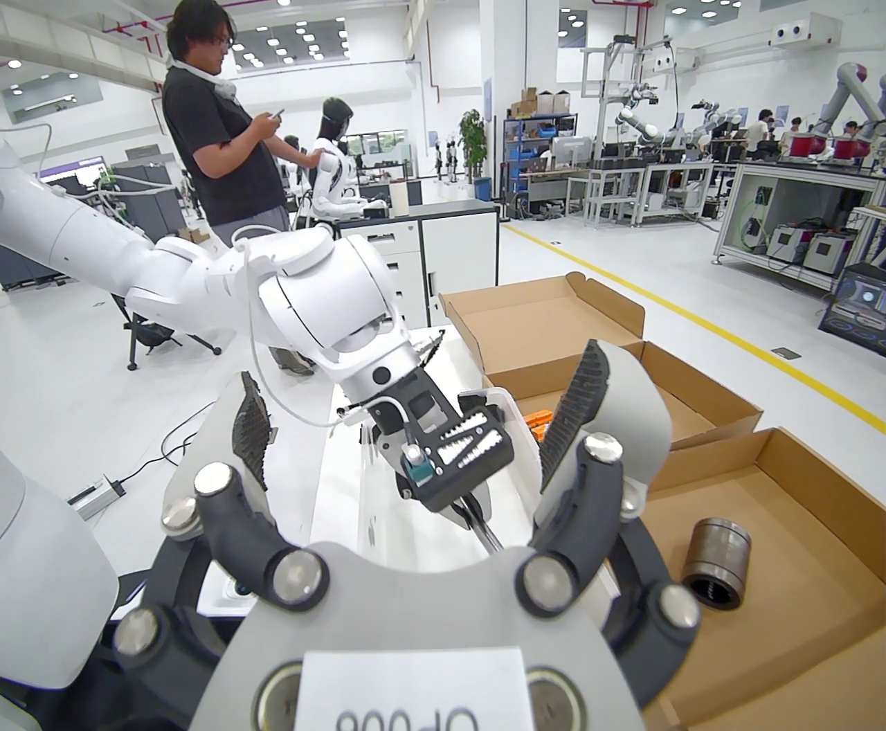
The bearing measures 5 centimetres across.
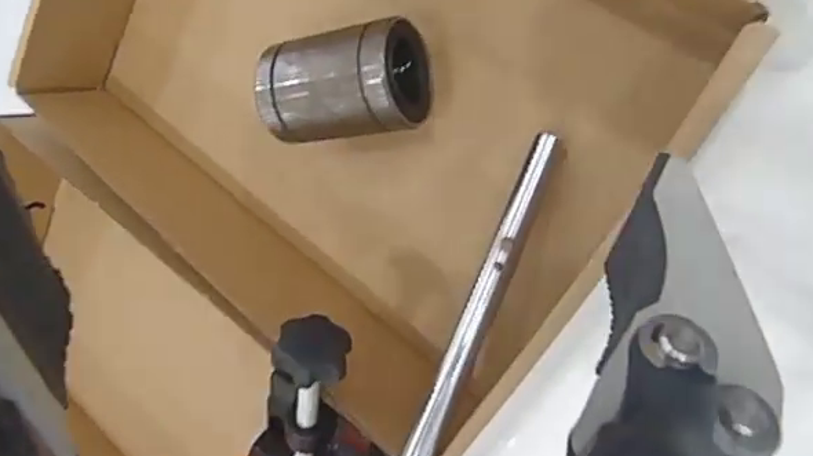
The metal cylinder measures 5 centimetres across.
